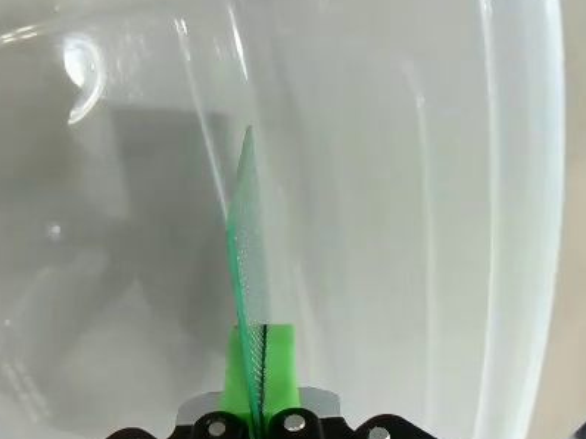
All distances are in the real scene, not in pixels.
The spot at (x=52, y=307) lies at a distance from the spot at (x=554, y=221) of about 159 millimeters.
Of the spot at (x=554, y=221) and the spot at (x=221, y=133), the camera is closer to the spot at (x=554, y=221).
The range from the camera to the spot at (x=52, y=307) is 171 millimeters.
